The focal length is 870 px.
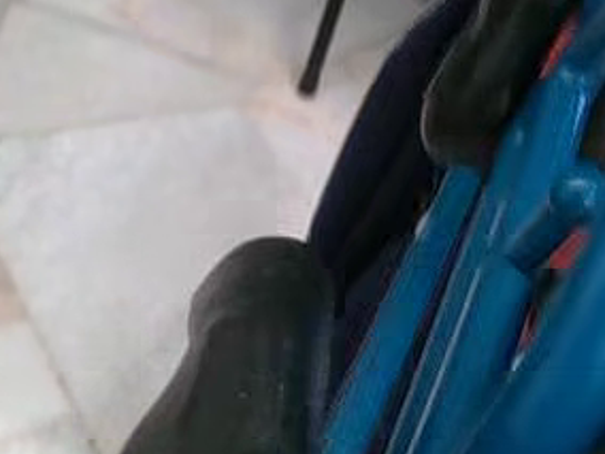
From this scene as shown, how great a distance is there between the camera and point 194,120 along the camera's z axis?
3.506 feet

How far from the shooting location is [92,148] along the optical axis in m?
1.031

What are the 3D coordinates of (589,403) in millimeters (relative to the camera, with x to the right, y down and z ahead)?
(21, 13, 63)

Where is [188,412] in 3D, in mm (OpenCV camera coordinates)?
(-9, 14, 69)

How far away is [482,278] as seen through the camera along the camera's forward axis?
94 millimetres

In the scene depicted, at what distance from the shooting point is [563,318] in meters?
0.063

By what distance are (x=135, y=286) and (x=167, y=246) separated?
0.195 ft

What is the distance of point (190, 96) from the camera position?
108.8cm

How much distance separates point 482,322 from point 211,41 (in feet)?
3.562

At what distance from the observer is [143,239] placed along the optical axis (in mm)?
980

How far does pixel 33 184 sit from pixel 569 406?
989 millimetres

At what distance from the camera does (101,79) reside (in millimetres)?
1082

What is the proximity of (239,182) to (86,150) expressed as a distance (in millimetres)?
181

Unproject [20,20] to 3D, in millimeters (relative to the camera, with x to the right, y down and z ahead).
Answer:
(-354, -261, 1116)

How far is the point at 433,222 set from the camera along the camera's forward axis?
15.8 centimetres

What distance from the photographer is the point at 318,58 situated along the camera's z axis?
1064 mm
